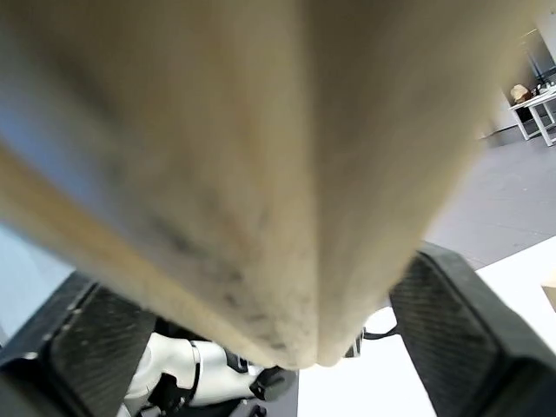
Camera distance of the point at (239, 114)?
0.072 metres, roughly.
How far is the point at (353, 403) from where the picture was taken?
0.452 metres, roughly.
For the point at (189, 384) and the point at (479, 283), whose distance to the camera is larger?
The point at (189, 384) is further.
